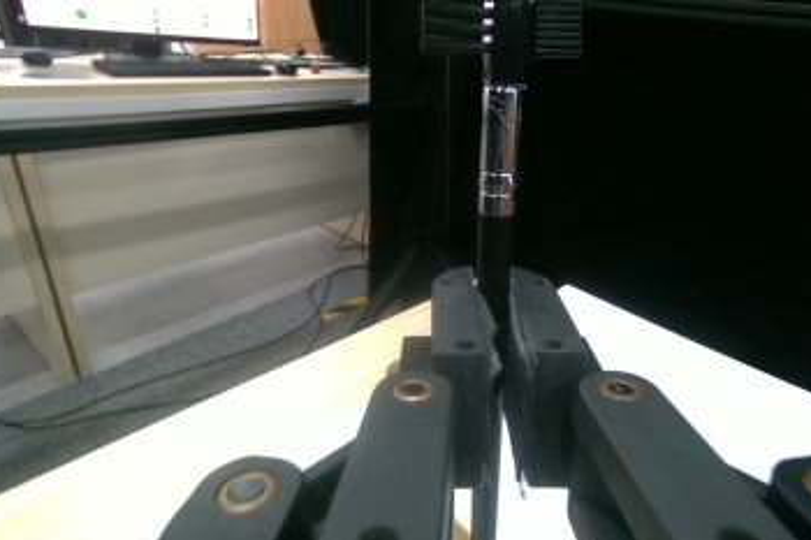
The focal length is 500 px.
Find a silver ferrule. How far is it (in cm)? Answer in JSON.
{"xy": [503, 96], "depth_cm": 8.7}
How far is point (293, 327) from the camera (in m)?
1.622
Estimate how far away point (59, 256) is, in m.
1.138
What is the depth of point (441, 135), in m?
1.377
